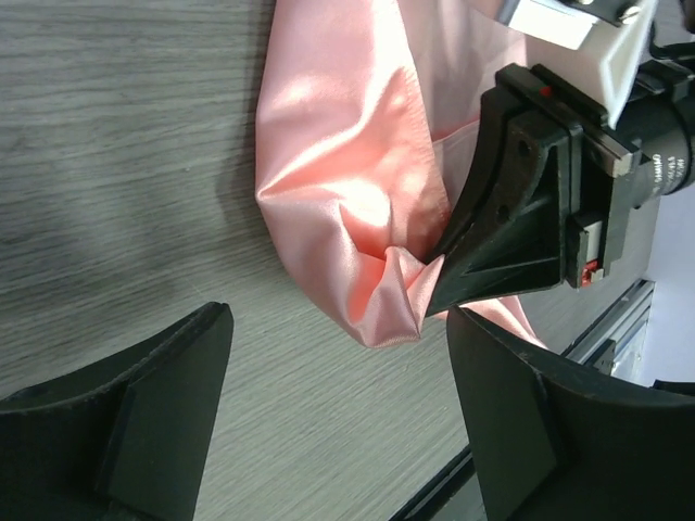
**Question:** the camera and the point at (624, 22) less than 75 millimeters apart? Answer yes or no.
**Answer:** no

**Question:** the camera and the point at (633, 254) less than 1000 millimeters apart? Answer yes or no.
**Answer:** yes

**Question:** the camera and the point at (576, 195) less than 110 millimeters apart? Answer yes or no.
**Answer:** no

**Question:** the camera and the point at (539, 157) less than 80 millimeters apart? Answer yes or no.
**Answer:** no

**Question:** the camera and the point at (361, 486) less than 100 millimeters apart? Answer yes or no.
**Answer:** no

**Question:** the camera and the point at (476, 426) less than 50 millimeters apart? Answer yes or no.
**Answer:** no

